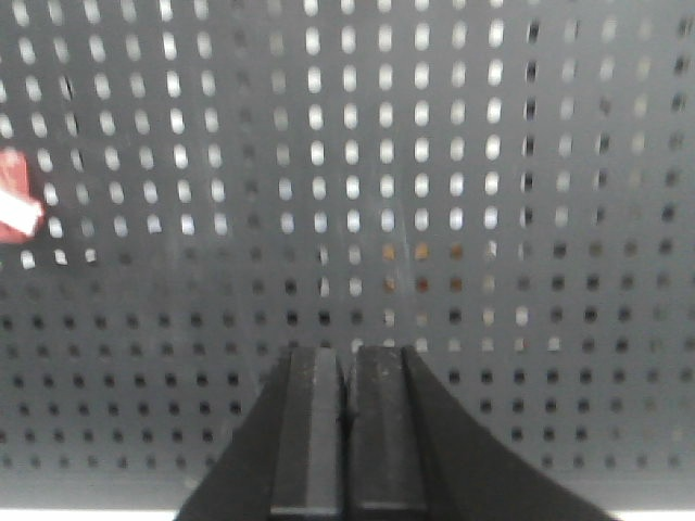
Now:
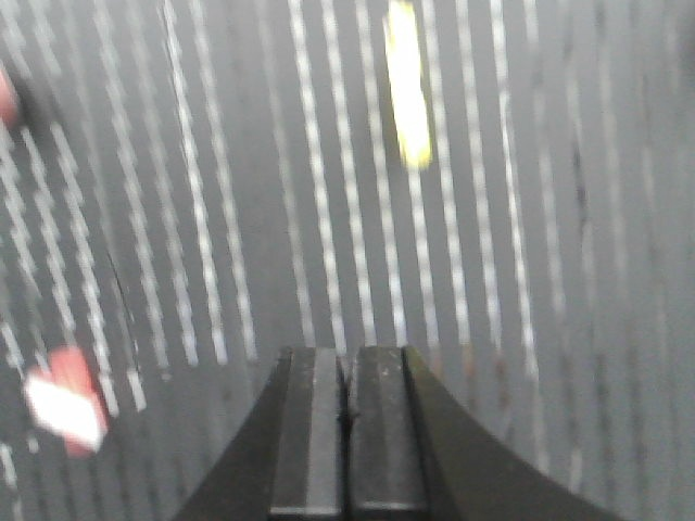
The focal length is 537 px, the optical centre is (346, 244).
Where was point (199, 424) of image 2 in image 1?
[154, 253]
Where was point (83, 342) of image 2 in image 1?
[24, 146]
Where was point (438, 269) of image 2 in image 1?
[438, 101]
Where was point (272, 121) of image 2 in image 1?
out of view
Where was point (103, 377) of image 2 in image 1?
[47, 189]
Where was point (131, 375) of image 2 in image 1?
[80, 190]
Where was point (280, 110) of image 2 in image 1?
out of view
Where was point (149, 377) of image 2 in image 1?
[100, 194]
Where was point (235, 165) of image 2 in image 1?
out of view
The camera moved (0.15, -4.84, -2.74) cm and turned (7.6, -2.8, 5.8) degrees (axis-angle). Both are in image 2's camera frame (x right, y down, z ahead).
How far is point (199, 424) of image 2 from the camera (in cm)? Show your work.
Match in image 1: (154, 253)
Lens distortion: small
With the camera's turn undone = (154, 253) rotated by (-7.6, 2.8, -5.8) degrees = (186, 342)
Disparity in y = 342 - 424 = -82 px
Pixels from centre = 342 - 244 = 98 px
Depth = (focal length * move down - pixels from centre * move ahead) / disparity = (537 * (-4.84) - 98 * (-2.74)) / (-82) = (-2599.08 - (-268.52)) / (-82) = -2330.56 / (-82) = 28.4 cm
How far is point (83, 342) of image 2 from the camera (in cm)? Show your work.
Match in image 1: (24, 146)
Lens distortion: small
With the camera's turn undone = (24, 146) rotated by (-7.6, 2.8, -5.8) degrees = (58, 250)
Disparity in y = 250 - 342 = -92 px
Pixels from centre = 250 - 244 = 6 px
Depth = (focal length * move down - pixels from centre * move ahead) / disparity = (537 * (-4.84) - 6 * (-2.74)) / (-92) = (-2599.08 - (-16.44)) / (-92) = -2582.64 / (-92) = 28.1 cm
